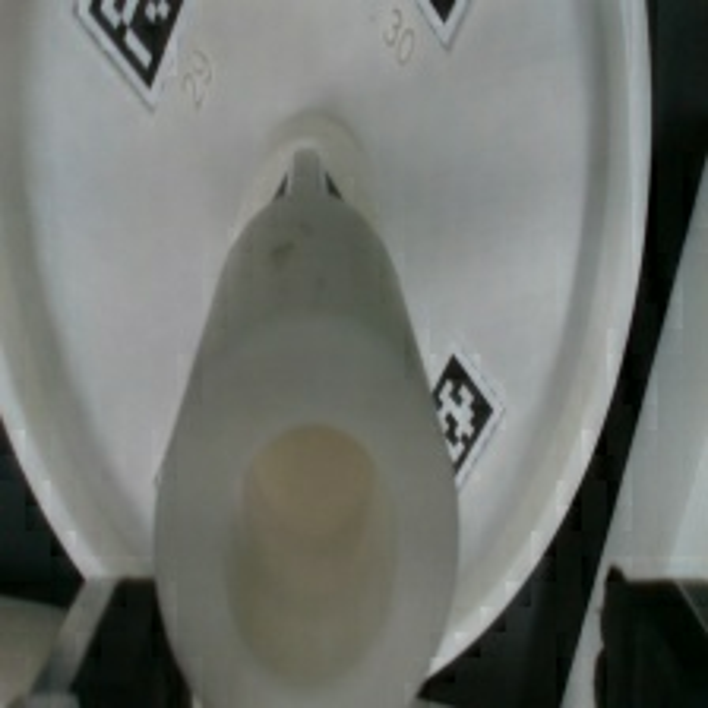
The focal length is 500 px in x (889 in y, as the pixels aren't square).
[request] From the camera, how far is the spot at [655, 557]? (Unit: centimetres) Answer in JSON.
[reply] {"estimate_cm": 17.2}
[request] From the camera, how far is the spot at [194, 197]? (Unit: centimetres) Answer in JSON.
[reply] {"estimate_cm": 15.6}
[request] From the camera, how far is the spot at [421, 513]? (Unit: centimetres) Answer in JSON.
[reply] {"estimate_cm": 7.4}
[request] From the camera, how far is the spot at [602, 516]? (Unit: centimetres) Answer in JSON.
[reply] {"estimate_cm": 19.5}
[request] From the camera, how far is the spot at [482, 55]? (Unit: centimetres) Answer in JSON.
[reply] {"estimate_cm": 15.2}
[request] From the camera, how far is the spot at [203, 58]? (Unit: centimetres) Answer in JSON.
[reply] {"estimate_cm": 14.8}
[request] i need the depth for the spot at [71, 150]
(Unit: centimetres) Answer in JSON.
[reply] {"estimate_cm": 15.1}
